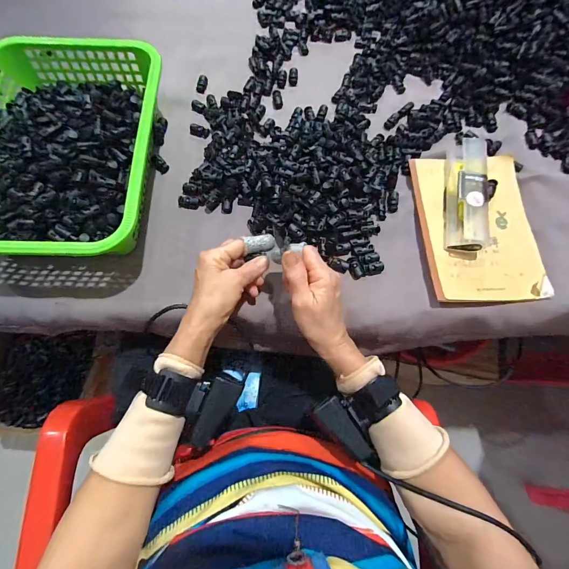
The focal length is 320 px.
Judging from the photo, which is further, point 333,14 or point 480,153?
point 333,14

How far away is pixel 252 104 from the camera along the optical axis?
481 mm

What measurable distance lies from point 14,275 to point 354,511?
45.9 centimetres

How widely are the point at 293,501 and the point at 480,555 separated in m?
0.155

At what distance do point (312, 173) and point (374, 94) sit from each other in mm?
199

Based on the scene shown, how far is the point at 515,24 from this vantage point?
46.8 centimetres

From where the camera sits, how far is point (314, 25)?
20.73 inches

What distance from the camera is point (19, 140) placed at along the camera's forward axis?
0.373 metres

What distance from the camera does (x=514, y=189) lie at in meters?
0.435

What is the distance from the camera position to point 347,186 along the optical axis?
1.371 feet

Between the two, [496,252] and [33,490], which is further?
[496,252]

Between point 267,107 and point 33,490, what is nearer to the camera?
point 33,490

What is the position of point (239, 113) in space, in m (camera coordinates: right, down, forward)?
(-0.066, -0.250, 0.464)

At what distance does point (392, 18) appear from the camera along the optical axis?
0.523m

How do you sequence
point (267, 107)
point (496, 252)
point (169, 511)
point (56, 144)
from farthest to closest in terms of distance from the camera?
point (267, 107), point (496, 252), point (56, 144), point (169, 511)

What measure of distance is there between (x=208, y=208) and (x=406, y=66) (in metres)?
0.394

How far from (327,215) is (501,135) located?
0.304 metres

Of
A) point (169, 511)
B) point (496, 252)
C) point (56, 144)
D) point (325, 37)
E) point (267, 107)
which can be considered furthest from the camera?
point (325, 37)

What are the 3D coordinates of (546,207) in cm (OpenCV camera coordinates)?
(35.8, -10.6, 43.5)

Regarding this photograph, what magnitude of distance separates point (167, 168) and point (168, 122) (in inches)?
3.15

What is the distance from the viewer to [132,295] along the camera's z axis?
38.9 centimetres

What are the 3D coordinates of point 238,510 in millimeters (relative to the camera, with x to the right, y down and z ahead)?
(-39, 194, 273)

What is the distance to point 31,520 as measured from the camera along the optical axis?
32.5 centimetres
